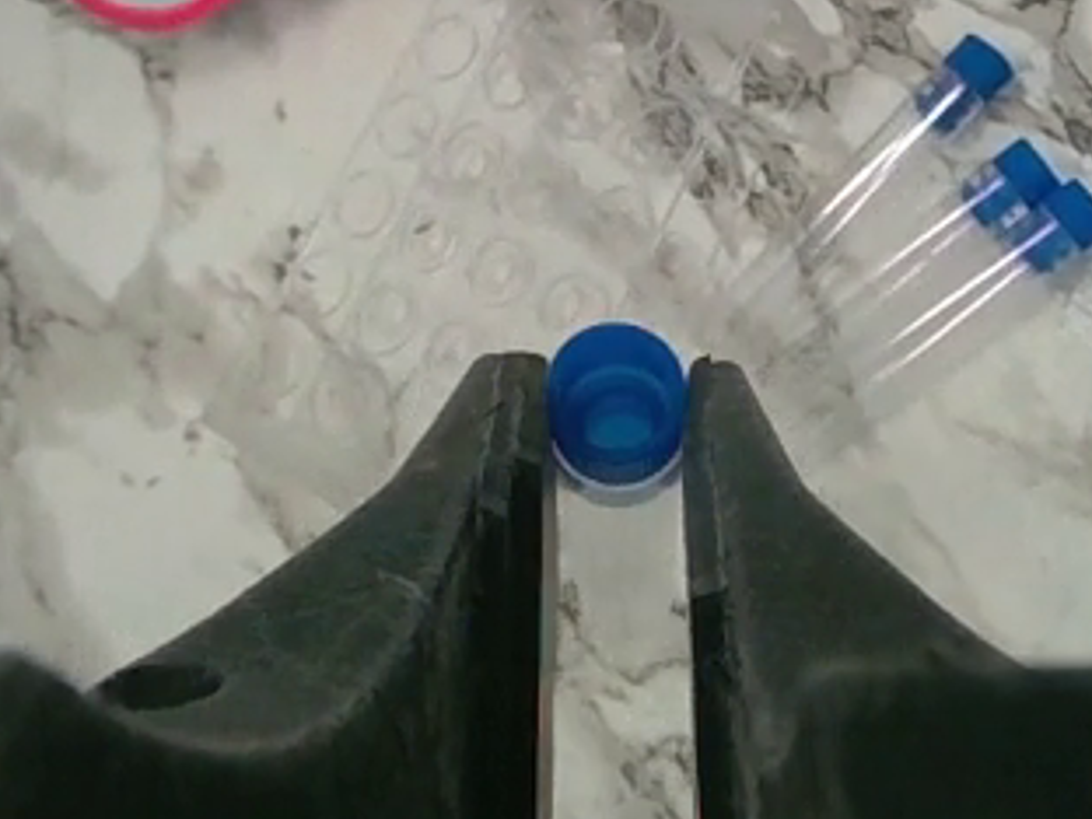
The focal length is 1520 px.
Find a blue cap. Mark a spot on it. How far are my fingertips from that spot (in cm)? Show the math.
Where the fingertips would meet: at (623, 395), depth ≈ 14.9 cm
Blue cap: at (610, 376), depth ≈ 13.2 cm
Ahead = object depth - fingertip depth = 13.2 - 14.9 = -1.7 cm
Right of the fingertips ≈ 0.0 cm
Down from the fingertips ≈ -0.4 cm
Total distance = √(ahead² + right² + down²) = √((-1.7)² + 0.0² + (-0.4)²) = 1.7 cm
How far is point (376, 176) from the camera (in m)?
0.362
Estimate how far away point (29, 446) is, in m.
0.377
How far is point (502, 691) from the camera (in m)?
0.092
